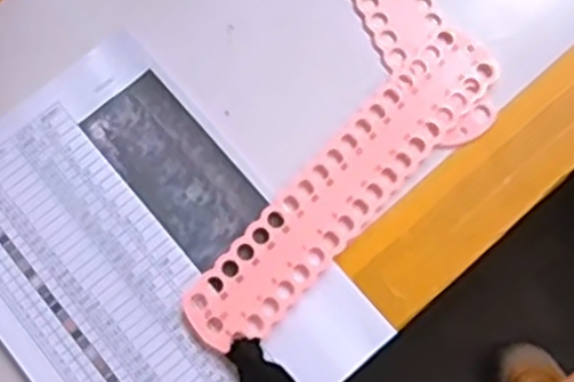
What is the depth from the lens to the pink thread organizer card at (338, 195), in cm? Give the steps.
Edges: (193, 335), (488, 56)
Real span parallel to the image plane ≈ 28.7 cm
Apparent span = √((488 - 193)² + (335 - 56)²) = 406 px
Focal length ≈ 770 px
Distance = focal length × real span / apparent span = 770 × 28.7 / 406 = 54.4 cm
